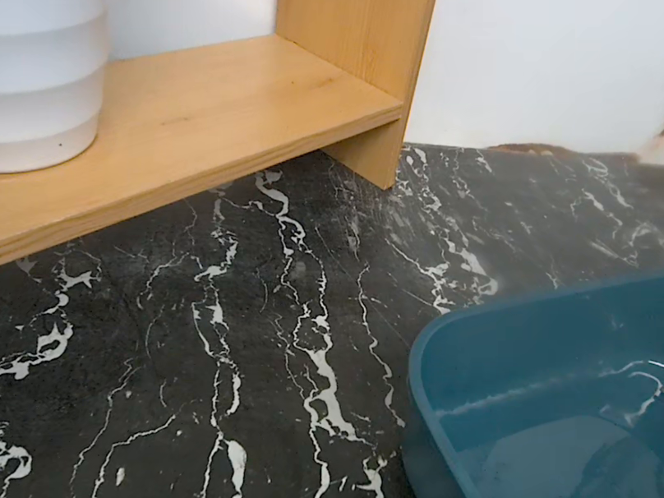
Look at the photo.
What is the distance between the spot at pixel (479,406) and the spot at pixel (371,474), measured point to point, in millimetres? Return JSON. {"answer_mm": 79}
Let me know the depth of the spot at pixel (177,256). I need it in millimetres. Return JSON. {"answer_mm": 379}
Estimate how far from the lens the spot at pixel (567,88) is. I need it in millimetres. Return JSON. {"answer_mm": 593}
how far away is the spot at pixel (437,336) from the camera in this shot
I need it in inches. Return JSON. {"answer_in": 10.4}
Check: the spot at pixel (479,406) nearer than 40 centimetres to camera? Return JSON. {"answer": true}
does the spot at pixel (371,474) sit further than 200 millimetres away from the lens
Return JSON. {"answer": true}
